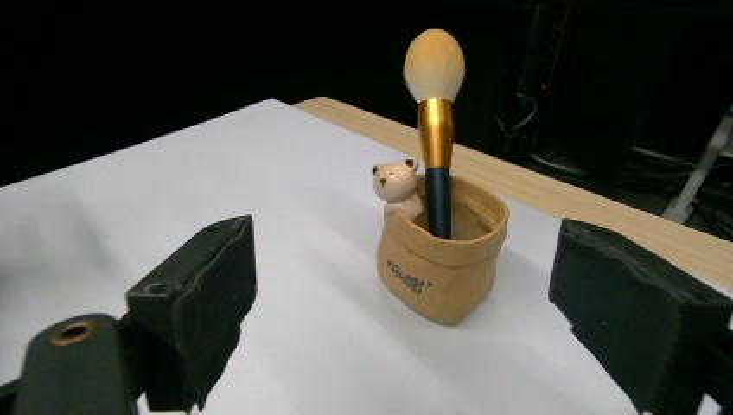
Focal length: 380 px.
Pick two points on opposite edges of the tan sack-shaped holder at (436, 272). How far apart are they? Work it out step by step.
Real size ≈ 9.3 cm
Edge pixels: (411, 306), (472, 184)
Apparent size = sqrt((472 - 411)^2 + (306 - 184)^2) = 136 px
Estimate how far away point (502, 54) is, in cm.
125.9
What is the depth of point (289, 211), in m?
0.370
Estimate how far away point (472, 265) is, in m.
0.223
